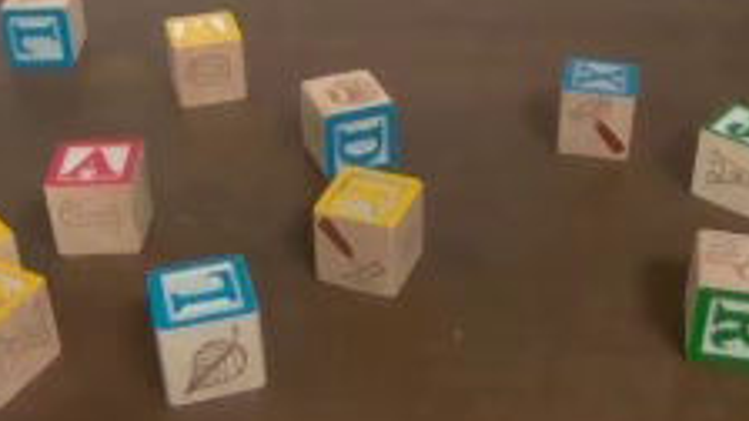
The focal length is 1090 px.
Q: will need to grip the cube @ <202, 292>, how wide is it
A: 29 mm
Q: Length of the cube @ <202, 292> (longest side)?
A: 42 mm
